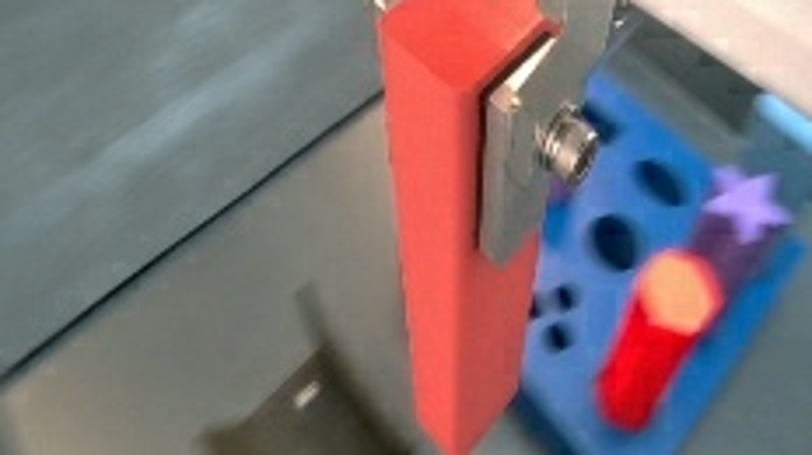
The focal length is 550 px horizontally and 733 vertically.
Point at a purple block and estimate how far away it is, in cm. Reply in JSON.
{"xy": [743, 222], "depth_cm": 31.1}
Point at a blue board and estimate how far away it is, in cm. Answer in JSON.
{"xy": [645, 190], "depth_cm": 48.6}
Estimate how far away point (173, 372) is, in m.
0.444
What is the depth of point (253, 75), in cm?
50.8
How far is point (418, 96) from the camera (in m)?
0.120
